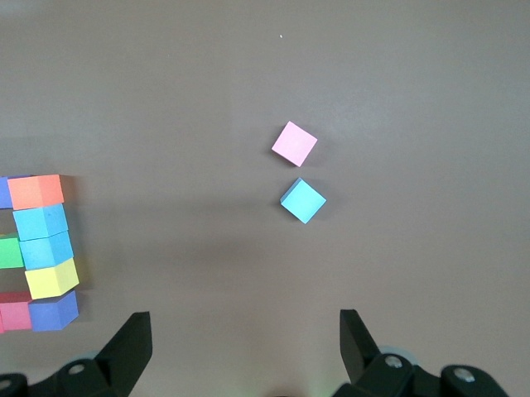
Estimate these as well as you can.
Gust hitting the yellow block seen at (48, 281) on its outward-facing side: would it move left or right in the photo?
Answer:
Right
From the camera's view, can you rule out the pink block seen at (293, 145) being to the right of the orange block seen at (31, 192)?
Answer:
No
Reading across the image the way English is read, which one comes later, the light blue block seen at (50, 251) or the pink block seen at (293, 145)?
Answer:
The pink block
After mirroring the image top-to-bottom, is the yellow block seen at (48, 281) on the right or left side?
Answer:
Left
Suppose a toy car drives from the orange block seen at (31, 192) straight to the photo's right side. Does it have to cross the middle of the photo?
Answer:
Yes
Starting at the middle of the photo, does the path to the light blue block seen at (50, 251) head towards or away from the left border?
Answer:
Towards
